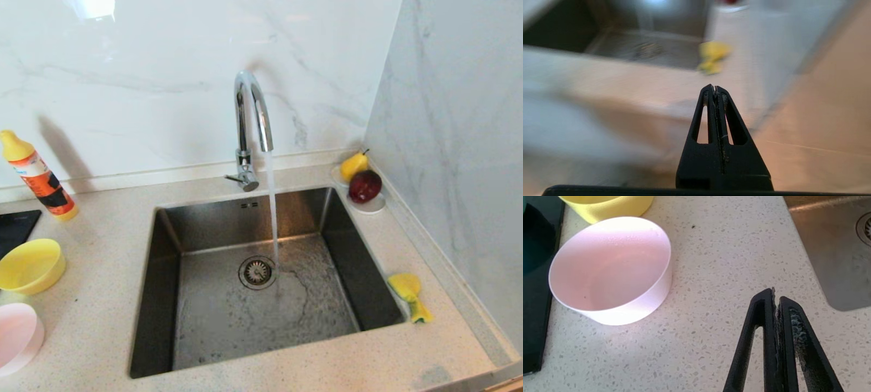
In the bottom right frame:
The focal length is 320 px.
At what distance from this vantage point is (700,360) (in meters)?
0.311

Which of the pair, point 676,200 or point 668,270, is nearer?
point 668,270

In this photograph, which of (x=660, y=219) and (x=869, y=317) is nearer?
(x=869, y=317)

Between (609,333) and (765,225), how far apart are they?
223 mm

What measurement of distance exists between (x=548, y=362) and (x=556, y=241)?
17.1 centimetres

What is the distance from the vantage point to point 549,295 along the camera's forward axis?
386 millimetres

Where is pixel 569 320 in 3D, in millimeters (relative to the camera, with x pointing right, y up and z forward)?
(-133, -29, 365)

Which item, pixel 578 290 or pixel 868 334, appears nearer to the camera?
pixel 868 334

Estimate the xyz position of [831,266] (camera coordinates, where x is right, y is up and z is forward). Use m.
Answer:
(0.254, 0.052, 0.581)

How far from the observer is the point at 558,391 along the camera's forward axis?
31.6 cm

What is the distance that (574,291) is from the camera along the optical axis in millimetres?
376

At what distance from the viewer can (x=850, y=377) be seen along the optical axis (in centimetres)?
27.0

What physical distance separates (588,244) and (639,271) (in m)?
0.062

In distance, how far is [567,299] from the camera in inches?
14.01

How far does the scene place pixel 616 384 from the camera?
30.9 centimetres

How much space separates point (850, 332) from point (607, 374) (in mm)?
237

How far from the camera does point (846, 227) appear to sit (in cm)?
63.0

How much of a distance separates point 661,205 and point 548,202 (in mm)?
160

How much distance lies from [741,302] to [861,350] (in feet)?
0.423

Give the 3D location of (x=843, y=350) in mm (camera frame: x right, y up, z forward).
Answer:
(139, -54, 286)

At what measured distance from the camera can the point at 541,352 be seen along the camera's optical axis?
0.342 meters
